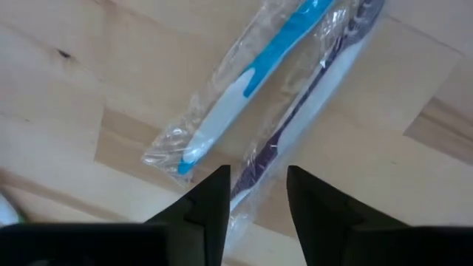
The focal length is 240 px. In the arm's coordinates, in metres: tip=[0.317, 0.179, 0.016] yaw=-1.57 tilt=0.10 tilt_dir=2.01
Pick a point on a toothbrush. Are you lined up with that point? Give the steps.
Toothbrush: pixel (242, 89)
Going straight down, the gripper lands at: (260, 151)
Offset right in the picture: about -0.011 m
Offset up in the picture: about 0.033 m
Picture right, in the arm's axes = (cos(yaw), sin(yaw)) = (cos(-1.57), sin(-1.57)) = (0.001, -1.000)
Picture up, in the arm's axes = (-sin(yaw), cos(yaw)) = (1.000, 0.001)
Move = offset right * picture right + offset up * picture up = -0.011 * (0.001, -1.000) + 0.033 * (1.000, 0.001) = (0.033, 0.011) m
New position = tip + move = (0.317, 0.179) + (0.033, 0.011) = (0.350, 0.190) m
Distance to move = sqrt(0.033^2 + 0.011^2) = 0.035 m
Lined up (within 0.02 m)? 0.035 >= 0.02, so no
